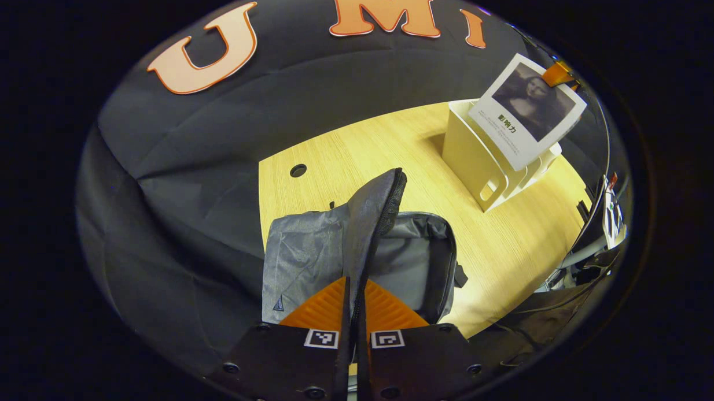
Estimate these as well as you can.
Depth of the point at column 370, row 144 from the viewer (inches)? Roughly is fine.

22 inches

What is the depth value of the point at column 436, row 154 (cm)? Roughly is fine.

51 centimetres

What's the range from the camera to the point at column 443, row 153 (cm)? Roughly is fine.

48 centimetres

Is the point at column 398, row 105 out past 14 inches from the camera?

yes

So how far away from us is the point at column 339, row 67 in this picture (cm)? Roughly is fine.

39 centimetres

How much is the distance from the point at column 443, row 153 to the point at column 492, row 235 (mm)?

288 millimetres

